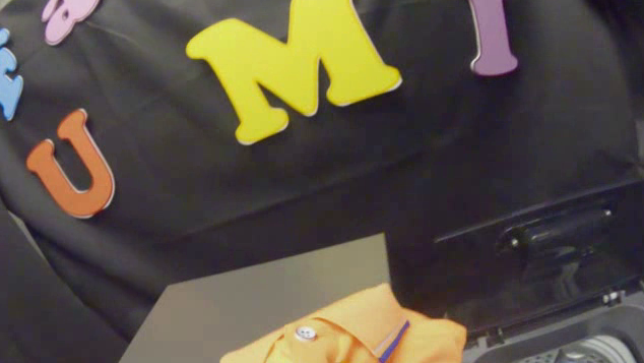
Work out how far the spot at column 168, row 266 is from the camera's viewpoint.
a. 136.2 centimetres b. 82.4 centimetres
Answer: b
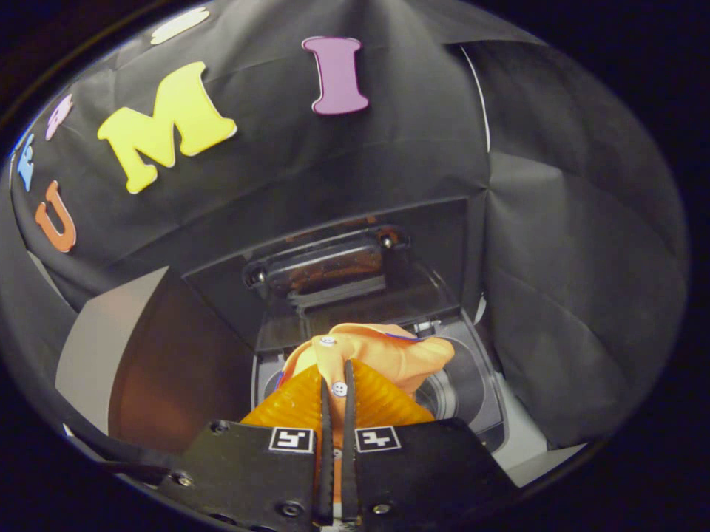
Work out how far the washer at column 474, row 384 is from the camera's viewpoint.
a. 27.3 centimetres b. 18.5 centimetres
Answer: a
